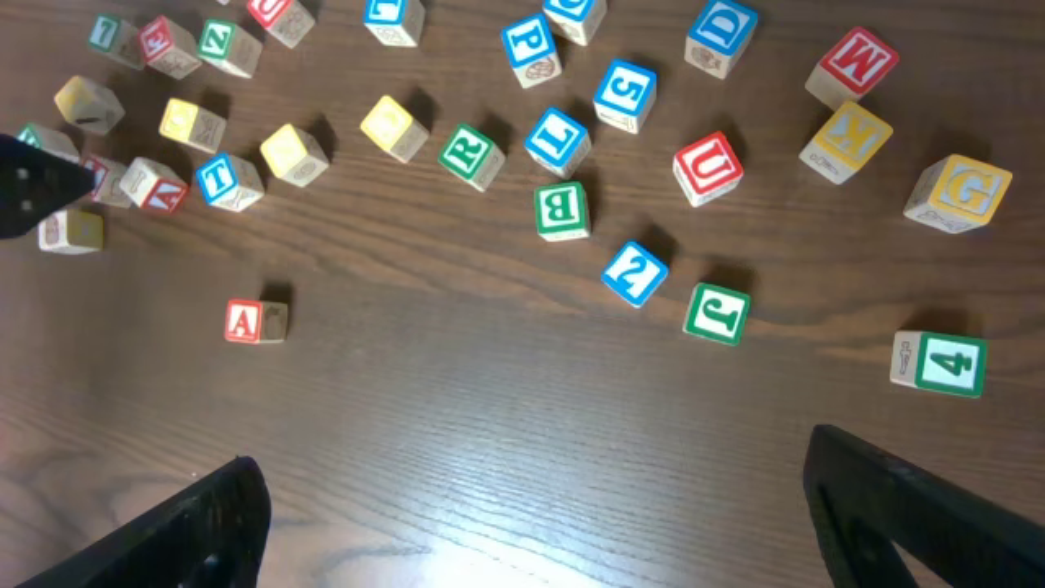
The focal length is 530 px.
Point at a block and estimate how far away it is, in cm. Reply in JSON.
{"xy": [854, 66], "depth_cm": 29.3}
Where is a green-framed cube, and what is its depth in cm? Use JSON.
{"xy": [720, 304], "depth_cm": 30.2}
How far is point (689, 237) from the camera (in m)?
0.338
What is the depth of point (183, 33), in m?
0.430
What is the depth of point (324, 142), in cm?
40.9
